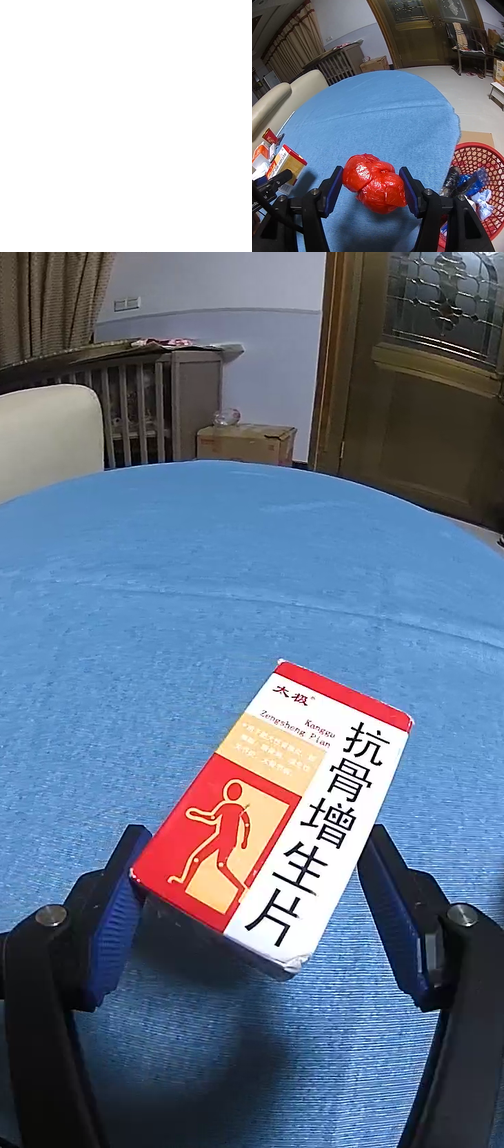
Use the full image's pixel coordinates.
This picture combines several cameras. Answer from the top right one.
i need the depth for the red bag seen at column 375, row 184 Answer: 8.8 centimeters.
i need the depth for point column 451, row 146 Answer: 18.6 centimeters.
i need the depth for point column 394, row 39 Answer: 194.2 centimeters.
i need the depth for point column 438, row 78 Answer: 162.4 centimeters.
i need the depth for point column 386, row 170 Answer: 10.2 centimeters.
